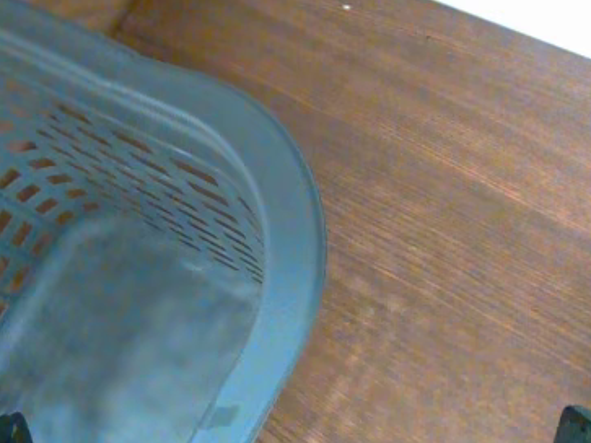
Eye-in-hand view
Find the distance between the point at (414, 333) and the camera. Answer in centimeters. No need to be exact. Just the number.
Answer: 42
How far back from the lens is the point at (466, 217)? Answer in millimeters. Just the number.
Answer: 446
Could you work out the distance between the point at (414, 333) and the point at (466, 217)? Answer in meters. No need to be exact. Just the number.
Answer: 0.11
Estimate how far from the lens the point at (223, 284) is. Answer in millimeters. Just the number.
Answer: 447
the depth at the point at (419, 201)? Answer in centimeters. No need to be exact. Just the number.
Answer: 46
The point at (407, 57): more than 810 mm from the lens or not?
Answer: no
